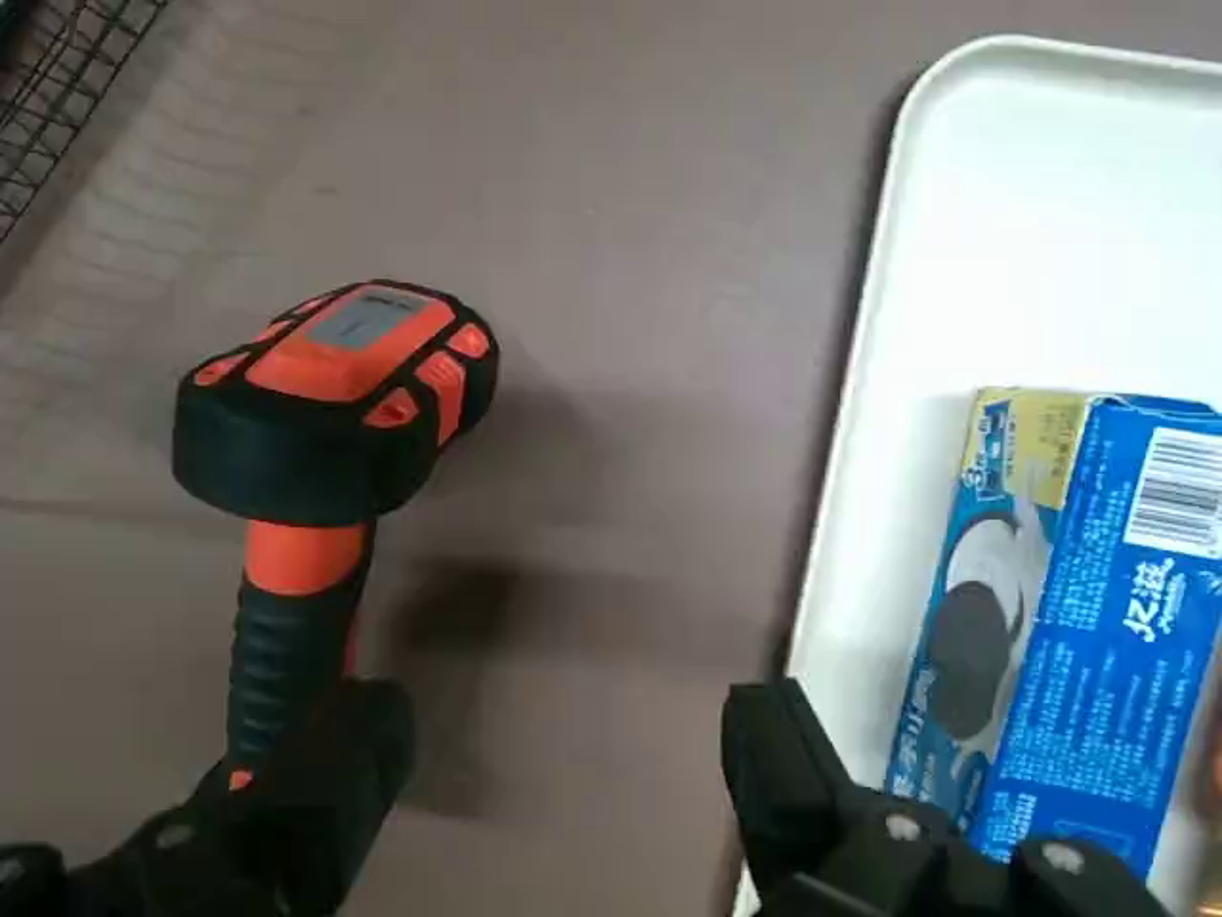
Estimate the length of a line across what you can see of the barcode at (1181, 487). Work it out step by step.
Actual span: about 3.3 cm
Endpoints: (1172, 550), (1189, 433)
Apparent span = sqrt((1189 - 1172)^2 + (550 - 433)^2) = 118 px
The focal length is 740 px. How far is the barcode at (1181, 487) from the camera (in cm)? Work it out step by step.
Depth = focal length * actual span / apparent span = 740 * 3.3 / 118 = 20.7 cm
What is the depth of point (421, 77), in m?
0.26
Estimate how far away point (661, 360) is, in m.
0.27
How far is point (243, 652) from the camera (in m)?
0.22
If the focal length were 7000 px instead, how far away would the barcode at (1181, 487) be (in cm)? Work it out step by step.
Depth = focal length * actual span / apparent span = 7000 * 3.3 / 118 = 195.8 cm
